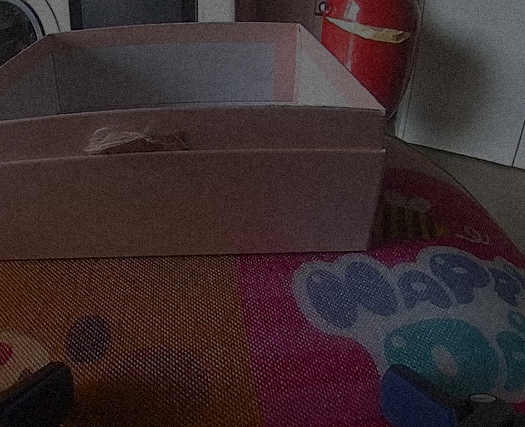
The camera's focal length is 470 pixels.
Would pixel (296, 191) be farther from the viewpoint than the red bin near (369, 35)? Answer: no
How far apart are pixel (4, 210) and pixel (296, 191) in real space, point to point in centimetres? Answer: ~12.7 centimeters
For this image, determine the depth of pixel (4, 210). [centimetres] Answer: The depth is 18.5 centimeters.
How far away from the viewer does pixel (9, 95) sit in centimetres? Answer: The camera is 22.8 centimeters from pixel (9, 95).
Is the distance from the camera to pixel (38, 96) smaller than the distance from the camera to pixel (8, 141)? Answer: no
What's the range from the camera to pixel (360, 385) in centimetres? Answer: It's about 15.3 centimeters away.
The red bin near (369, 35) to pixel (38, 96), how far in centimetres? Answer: About 95.7 centimeters, straight-line.
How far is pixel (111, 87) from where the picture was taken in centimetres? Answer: Roughly 33.5 centimeters.
